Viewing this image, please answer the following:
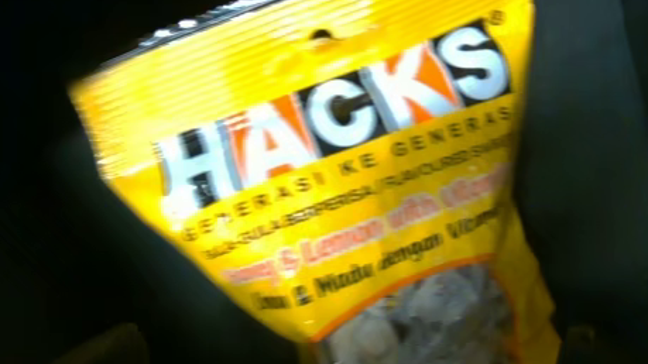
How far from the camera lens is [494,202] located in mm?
114

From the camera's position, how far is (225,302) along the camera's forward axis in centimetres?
15.1

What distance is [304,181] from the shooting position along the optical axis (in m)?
0.105

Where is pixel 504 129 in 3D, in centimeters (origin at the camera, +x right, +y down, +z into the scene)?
(4.5, -1.3, 11.1)

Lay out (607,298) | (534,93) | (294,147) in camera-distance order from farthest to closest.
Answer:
(607,298), (534,93), (294,147)

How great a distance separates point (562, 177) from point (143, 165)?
0.130 m

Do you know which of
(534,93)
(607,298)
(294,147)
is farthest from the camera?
(607,298)

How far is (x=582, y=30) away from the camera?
0.447 ft

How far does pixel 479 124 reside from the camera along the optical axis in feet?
0.356

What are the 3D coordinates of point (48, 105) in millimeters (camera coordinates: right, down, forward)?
(-73, -20, 125)

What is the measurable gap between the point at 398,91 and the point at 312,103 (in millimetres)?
20

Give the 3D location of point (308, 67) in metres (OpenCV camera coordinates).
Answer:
(-0.003, -0.026, 0.105)

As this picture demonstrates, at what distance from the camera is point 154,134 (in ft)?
0.354

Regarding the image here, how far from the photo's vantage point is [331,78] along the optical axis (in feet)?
0.346

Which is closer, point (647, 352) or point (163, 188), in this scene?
point (163, 188)

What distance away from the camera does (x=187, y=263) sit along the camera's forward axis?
0.475ft

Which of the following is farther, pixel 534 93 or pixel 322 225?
pixel 534 93

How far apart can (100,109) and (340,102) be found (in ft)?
0.185

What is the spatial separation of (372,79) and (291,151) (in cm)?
2.5

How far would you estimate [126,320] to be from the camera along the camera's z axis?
0.145 metres

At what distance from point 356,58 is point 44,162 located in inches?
3.58

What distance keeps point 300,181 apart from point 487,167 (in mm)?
46

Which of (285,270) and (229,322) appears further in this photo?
(229,322)
